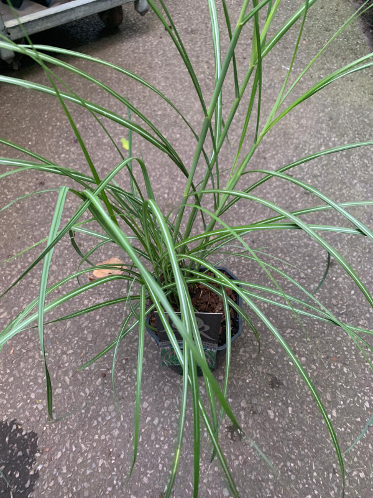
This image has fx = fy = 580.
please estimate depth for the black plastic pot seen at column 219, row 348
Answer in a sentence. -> That's 98.9 cm.
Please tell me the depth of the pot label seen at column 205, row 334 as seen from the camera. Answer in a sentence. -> The camera is 97.2 cm from the pot label seen at column 205, row 334.
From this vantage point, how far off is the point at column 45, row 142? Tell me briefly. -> Roughly 153.9 cm.
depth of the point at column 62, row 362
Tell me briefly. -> Looks like 113.8 cm.
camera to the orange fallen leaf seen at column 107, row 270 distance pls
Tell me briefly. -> 124.5 cm or so.
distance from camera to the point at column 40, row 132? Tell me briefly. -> Estimated at 156.2 cm.
